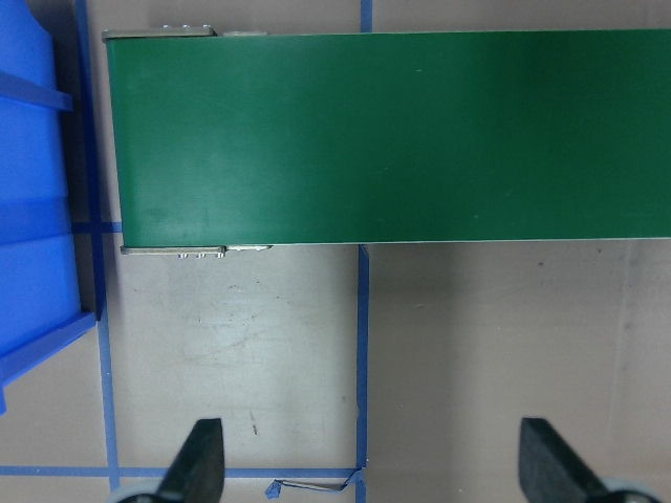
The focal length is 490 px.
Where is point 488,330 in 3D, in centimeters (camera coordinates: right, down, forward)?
(13.9, 7.2, 45.2)

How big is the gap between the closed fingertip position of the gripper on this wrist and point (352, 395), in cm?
31.1

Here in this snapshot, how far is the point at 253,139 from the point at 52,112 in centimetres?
18.2

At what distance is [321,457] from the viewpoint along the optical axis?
47.1 cm

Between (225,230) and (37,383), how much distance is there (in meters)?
0.26

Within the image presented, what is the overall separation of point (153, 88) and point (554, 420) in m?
0.46

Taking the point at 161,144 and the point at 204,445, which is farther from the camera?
the point at 161,144

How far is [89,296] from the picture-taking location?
0.45 metres

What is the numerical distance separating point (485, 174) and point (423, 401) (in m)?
0.23

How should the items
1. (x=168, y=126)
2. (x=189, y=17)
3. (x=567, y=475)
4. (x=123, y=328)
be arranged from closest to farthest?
(x=567, y=475) < (x=168, y=126) < (x=189, y=17) < (x=123, y=328)

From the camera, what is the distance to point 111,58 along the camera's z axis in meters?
0.35

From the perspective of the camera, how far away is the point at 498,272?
1.454 feet

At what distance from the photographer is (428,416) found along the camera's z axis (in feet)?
1.52

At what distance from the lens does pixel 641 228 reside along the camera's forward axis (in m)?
0.37

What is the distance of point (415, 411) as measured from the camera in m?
0.46

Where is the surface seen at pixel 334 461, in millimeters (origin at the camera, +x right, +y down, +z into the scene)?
(-3, 202, 471)

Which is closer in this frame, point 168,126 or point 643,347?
point 168,126

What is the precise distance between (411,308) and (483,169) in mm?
148

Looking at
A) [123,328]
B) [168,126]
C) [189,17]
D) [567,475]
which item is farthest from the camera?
[123,328]

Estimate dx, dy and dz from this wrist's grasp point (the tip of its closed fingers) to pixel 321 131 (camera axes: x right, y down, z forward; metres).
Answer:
(-0.025, -0.147, 0.198)

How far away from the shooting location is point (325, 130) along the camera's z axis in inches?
14.10

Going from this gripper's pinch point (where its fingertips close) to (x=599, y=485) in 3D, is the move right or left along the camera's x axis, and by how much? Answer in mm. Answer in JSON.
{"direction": "right", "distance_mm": 48}

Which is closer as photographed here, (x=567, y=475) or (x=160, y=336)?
(x=567, y=475)

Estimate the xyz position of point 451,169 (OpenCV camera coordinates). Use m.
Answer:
(0.084, -0.063, 0.363)

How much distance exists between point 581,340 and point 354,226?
25.2 cm

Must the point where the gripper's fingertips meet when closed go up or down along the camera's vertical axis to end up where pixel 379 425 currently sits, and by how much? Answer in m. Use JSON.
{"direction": "down", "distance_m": 0.108}

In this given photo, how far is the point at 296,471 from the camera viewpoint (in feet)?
1.55
